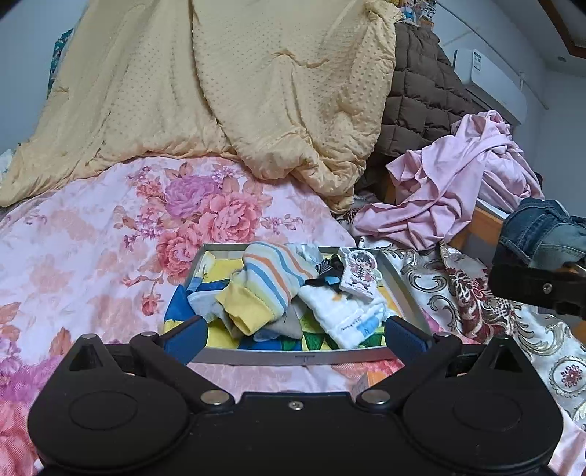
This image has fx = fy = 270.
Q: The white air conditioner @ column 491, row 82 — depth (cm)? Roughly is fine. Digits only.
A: 114
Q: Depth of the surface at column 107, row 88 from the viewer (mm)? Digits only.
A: 629
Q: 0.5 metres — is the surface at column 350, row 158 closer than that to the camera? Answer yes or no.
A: no
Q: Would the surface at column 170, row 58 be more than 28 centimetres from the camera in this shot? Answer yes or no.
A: yes
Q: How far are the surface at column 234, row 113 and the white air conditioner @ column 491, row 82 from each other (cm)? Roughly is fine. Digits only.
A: 156
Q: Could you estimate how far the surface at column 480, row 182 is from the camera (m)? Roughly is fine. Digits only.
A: 0.50
